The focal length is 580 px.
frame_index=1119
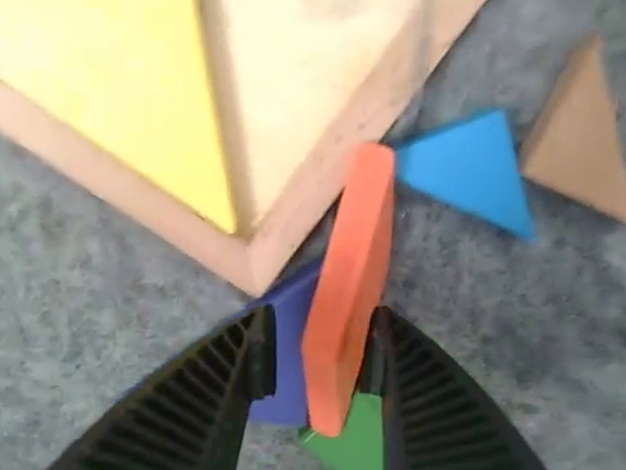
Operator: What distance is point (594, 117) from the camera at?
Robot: Point (594, 117) is at a depth of 138 mm.
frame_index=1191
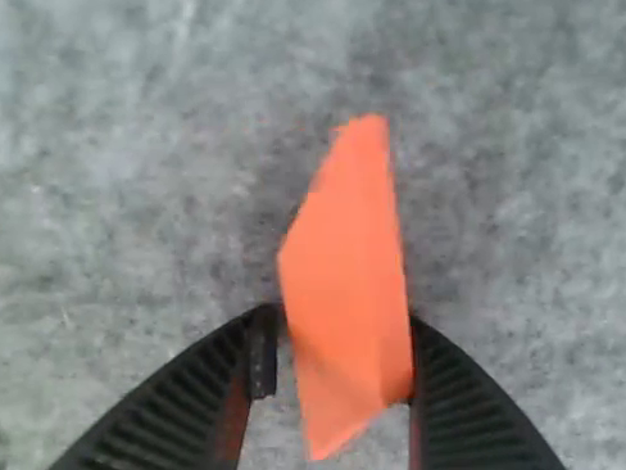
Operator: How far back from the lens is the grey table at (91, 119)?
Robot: The z-distance from the camera to the grey table at (91, 119) is 105 mm.
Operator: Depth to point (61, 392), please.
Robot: The range from the camera to point (61, 392) is 125 mm.
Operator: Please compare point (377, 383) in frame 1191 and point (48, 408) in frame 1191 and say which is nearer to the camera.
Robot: Comparing point (377, 383) in frame 1191 with point (48, 408) in frame 1191, the nearer to the camera is point (377, 383) in frame 1191.
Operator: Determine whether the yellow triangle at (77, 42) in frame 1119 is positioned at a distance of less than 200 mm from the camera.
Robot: Yes.
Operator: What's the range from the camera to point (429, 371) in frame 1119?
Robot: The camera is separated from point (429, 371) in frame 1119 by 107 mm.
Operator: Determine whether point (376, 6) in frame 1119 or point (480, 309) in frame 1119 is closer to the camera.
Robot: Between point (376, 6) in frame 1119 and point (480, 309) in frame 1119, the lens is nearest to point (376, 6) in frame 1119.
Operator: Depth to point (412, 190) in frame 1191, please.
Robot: The distance between the camera and point (412, 190) in frame 1191 comes out to 111 mm.
